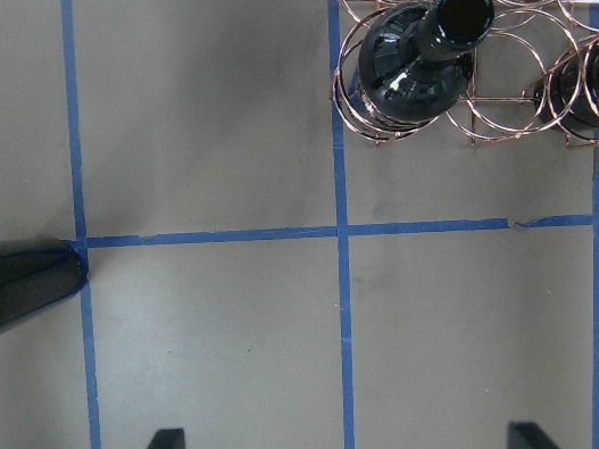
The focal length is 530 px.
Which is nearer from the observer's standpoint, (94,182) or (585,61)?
(585,61)

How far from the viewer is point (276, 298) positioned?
1.616 ft

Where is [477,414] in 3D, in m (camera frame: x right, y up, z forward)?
(0.170, -0.181, 0.493)

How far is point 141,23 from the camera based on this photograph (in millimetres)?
484

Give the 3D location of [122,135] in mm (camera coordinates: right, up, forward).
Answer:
(-163, 82, 489)

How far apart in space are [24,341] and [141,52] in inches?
11.55

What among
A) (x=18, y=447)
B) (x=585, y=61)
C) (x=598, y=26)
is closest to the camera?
(x=585, y=61)

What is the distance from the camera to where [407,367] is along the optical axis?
49.3cm

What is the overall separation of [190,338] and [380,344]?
0.590 ft

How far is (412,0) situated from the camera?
0.476 metres

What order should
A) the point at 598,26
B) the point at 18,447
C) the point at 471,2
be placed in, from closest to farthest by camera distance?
the point at 471,2
the point at 598,26
the point at 18,447

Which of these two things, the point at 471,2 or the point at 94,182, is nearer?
the point at 471,2

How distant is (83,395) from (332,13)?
0.427m

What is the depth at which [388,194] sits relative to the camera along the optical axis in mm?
485

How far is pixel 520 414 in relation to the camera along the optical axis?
49.2 centimetres

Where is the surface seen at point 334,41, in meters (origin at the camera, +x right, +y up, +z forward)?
(0.032, 0.166, 0.480)

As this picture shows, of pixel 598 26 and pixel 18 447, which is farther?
pixel 18 447

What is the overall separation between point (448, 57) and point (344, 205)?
0.246 metres

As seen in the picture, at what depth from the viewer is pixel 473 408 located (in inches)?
19.40

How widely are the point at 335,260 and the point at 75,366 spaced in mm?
268

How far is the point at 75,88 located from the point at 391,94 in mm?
315

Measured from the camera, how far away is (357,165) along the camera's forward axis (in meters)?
0.485

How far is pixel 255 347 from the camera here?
49.5 centimetres
